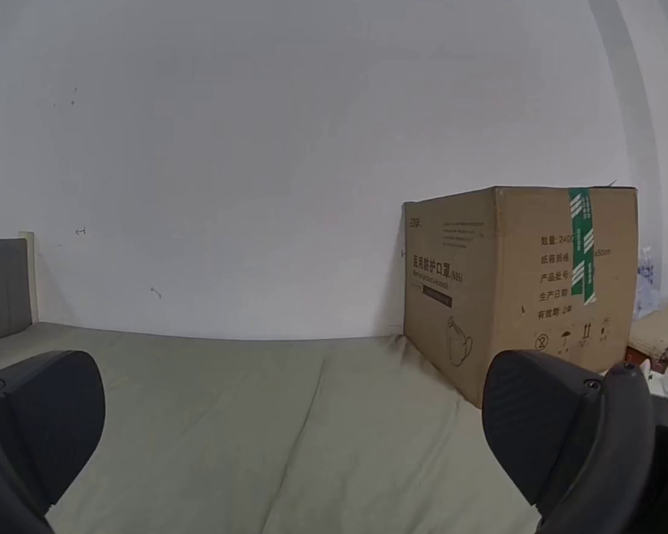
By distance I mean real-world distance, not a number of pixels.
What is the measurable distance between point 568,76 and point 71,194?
236.1cm

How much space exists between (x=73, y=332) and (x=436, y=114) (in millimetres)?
1650

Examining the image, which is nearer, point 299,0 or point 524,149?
point 299,0

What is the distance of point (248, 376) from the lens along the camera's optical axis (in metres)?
0.90

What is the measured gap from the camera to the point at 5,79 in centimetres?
91.8

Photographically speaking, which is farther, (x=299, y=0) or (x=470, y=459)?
(x=299, y=0)

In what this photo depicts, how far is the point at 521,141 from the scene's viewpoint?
129.5 centimetres

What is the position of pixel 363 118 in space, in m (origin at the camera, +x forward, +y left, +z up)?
(1.196, -0.121, 0.548)

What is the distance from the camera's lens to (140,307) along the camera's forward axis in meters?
1.16

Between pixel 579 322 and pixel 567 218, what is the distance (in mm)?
261

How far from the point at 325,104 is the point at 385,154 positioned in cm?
29.4

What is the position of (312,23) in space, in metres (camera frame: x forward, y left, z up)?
(1.119, 0.064, 0.958)

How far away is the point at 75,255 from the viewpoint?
109.7cm

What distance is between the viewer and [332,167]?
1.20 metres

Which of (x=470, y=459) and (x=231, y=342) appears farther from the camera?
(x=231, y=342)

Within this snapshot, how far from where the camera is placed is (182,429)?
1.995 feet

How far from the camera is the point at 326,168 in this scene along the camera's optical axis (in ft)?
3.94

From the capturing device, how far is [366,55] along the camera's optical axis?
3.823 feet

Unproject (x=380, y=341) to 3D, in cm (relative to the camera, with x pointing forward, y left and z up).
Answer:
(121.5, -16.7, -26.9)

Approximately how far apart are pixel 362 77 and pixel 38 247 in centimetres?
152.1

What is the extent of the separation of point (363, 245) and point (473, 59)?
94.9cm
